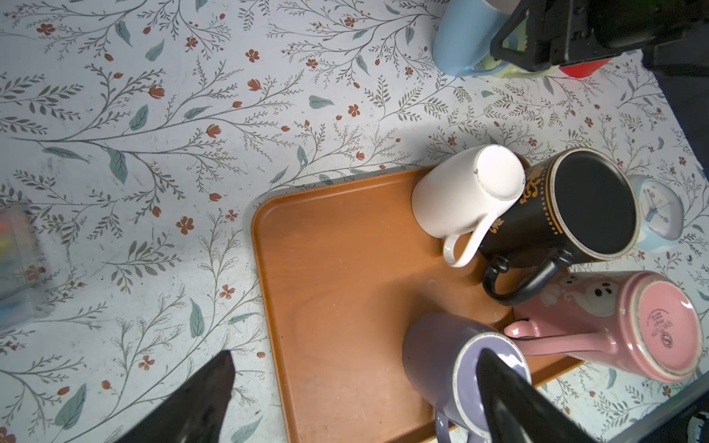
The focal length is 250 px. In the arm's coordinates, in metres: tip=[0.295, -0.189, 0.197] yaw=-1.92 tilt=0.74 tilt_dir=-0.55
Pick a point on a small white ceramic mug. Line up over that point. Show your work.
Small white ceramic mug: at (471, 188)
Going straight down, the gripper lands at: (321, 318)
Error right in the picture: about 0.124 m
Error up in the picture: about 0.109 m
Picture right, in the arm's axes = (cos(yaw), sin(yaw)) = (cos(-1.92), sin(-1.92)) = (-0.342, -0.940)
Picture up, in the arm's axes = (-sin(yaw), cos(yaw)) = (0.940, -0.342)
Move = error right * picture right + error up * picture up = 0.124 * (-0.342, -0.940) + 0.109 * (0.940, -0.342) = (0.060, -0.154) m
Target = tip + move = (0.295, -0.189) + (0.060, -0.154) = (0.355, -0.343) m
Length of the move = sqrt(0.060^2 + (-0.154)^2) = 0.165 m
Lined up to begin with (within 0.02 m)? 0.165 >= 0.02, so no
